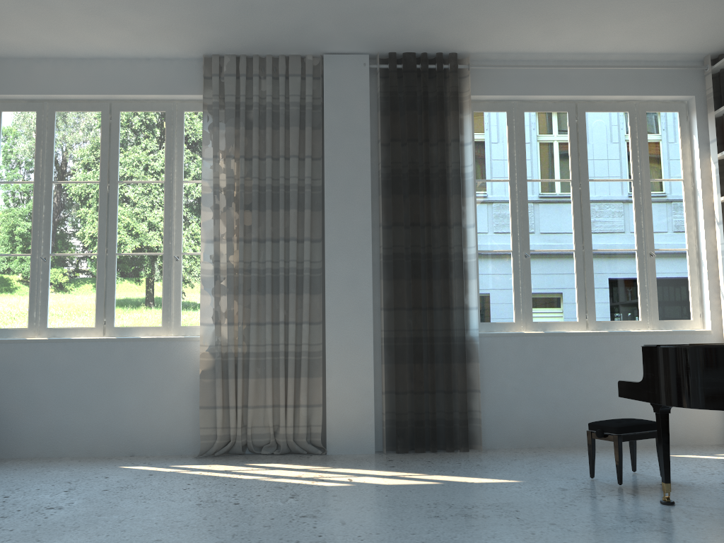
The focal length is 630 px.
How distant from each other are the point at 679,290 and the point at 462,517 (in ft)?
10.9

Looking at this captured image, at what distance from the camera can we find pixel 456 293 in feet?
16.4

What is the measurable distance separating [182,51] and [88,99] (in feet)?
3.00

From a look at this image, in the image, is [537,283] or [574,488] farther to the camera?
[537,283]

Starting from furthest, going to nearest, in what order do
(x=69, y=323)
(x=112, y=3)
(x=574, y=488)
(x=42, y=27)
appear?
1. (x=69, y=323)
2. (x=42, y=27)
3. (x=112, y=3)
4. (x=574, y=488)

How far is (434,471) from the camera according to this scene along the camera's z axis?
415 centimetres

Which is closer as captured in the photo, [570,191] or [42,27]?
[42,27]

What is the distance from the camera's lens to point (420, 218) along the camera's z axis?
5126 mm

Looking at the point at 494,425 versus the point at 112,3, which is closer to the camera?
the point at 112,3

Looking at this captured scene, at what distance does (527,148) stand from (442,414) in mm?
2362

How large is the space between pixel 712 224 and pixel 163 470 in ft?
15.6

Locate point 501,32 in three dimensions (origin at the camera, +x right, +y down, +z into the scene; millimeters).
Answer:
(1083, -1912, 4862)

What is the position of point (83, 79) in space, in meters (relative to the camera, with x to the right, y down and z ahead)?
(-2.30, -1.65, 5.18)

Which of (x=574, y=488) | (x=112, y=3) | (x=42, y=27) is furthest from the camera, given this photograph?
(x=42, y=27)

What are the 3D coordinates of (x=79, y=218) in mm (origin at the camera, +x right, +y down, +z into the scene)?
(-2327, -505, 5165)

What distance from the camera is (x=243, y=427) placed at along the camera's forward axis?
4.88 metres

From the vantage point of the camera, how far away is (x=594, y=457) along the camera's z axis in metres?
3.85

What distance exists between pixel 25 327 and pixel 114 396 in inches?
37.1

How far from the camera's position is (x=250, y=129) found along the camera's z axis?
16.9 ft

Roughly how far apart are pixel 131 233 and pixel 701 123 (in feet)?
16.0

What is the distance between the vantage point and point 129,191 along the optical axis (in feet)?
17.1

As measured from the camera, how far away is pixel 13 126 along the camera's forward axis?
5.22 metres

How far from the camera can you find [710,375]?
2893 millimetres
